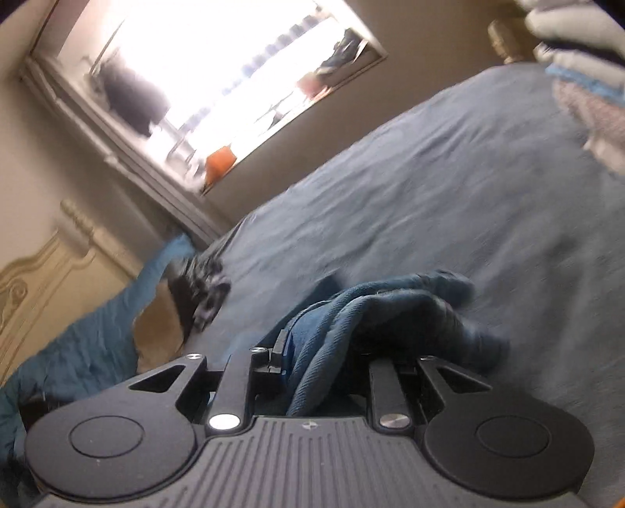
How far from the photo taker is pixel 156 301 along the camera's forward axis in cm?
81.7

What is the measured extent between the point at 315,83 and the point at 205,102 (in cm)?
99.7

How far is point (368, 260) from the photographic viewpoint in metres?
0.46

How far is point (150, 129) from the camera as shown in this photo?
5.689 feet

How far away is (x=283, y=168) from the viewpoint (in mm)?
1639

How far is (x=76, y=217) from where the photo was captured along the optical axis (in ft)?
4.12

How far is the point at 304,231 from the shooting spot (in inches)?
27.04

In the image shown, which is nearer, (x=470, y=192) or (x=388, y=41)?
(x=470, y=192)

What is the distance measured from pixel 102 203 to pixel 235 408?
6.337ft

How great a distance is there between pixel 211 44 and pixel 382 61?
1406mm

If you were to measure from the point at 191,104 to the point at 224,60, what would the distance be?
0.47 metres

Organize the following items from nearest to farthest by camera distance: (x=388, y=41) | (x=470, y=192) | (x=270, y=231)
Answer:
(x=470, y=192) → (x=270, y=231) → (x=388, y=41)

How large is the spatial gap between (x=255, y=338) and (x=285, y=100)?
202.9cm

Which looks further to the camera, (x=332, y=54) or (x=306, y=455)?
(x=332, y=54)

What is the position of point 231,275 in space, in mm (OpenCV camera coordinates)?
(-220, 21, 811)

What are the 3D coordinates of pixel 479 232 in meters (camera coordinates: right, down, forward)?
(0.223, -0.046, 0.336)

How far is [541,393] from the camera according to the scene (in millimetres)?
170

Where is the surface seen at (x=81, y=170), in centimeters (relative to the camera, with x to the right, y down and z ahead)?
(-145.4, -62.1, 135.7)

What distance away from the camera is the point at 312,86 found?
1.64m

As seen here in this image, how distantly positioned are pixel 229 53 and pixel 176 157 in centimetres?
95.3

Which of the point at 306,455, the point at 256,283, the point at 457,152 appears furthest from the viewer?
the point at 256,283

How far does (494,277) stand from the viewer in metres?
0.28
